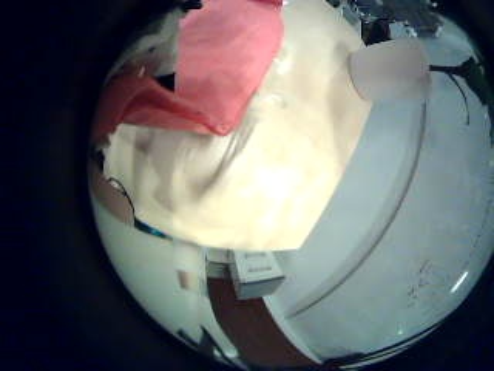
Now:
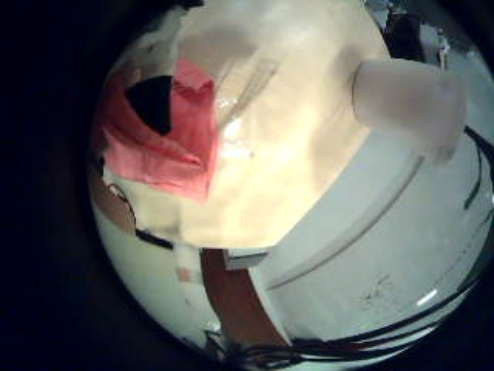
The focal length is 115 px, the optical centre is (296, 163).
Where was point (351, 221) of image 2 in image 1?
[373, 216]
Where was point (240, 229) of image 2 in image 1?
[263, 212]
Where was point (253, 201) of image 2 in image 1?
[282, 164]
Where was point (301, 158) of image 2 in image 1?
[323, 118]
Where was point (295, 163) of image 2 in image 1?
[319, 122]
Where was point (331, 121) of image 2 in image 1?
[339, 90]
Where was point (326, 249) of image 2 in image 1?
[353, 255]
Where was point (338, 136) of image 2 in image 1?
[348, 105]
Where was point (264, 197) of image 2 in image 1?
[293, 159]
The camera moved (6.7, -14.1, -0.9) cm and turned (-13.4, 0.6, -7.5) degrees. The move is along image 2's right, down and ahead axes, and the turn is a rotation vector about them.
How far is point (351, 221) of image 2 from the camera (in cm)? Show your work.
Same point in image 1: (373, 216)
Lens distortion: too large to triangulate
Estimated depth: about 64.0 cm
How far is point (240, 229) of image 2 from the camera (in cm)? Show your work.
Same point in image 1: (263, 212)
Lens distortion: too large to triangulate
Estimated depth: about 27.2 cm
